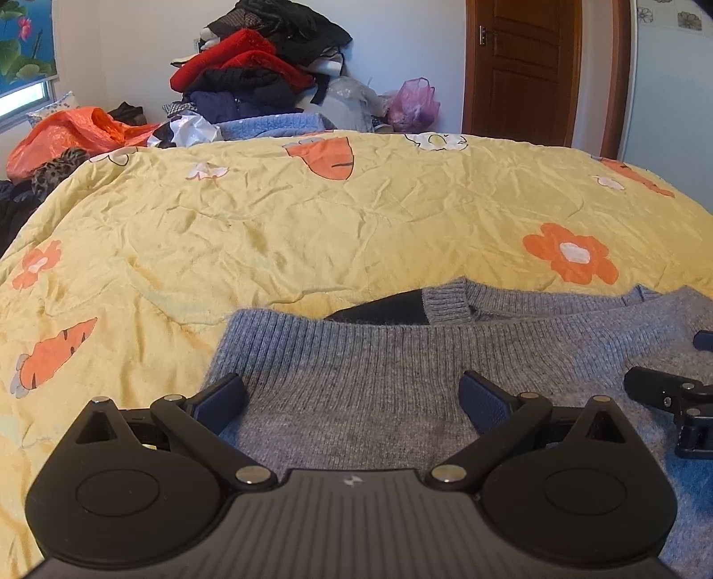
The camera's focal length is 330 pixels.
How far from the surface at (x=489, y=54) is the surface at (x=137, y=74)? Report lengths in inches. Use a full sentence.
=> The segment joining the surface at (x=137, y=74) and the surface at (x=489, y=54) has a length of 99.0 inches.
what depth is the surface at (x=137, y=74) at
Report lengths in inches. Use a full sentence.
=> The distance between the lens and the surface at (x=137, y=74) is 66.3 inches.
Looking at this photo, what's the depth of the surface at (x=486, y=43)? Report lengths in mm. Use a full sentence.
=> Seen from the camera, the surface at (x=486, y=43) lies at a depth of 1606 millimeters.
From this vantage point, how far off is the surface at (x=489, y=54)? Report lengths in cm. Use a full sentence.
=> The distance between the lens and the surface at (x=489, y=54) is 165.2 centimeters.
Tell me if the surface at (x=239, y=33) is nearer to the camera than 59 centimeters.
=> no
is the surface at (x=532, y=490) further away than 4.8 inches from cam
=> no
